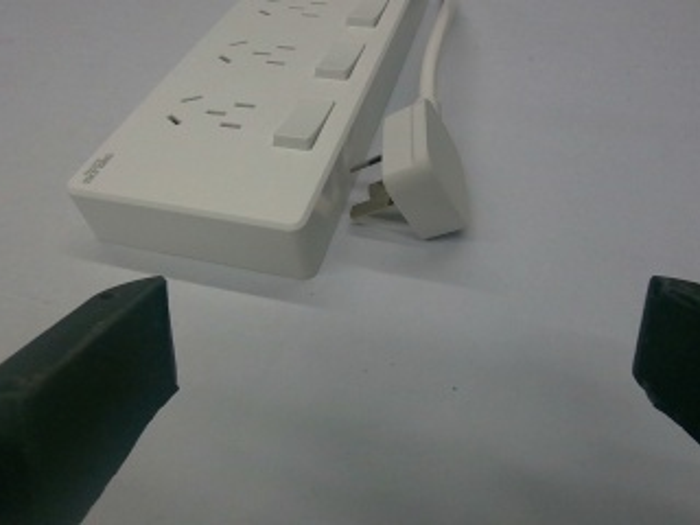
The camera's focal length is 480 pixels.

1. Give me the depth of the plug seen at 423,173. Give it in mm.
Approximately 141 mm.
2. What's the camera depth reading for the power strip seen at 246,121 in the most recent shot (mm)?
I'd estimate 175 mm.
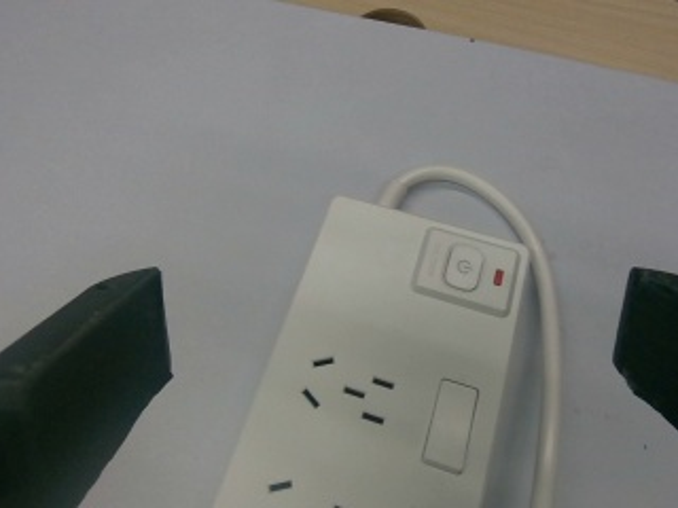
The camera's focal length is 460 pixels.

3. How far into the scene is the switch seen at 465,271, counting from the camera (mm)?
Its depth is about 179 mm.
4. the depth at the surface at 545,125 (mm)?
236 mm, roughly.
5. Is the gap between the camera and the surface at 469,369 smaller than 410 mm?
yep
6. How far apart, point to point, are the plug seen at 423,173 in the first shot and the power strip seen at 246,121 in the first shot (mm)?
Around 74 mm, point to point.
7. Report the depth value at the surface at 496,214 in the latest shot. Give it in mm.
About 217 mm from the camera.
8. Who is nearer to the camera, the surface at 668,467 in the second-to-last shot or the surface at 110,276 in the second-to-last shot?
Pretty sure it's the surface at 668,467 in the second-to-last shot.
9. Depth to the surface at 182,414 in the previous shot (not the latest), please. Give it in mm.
133 mm from the camera.
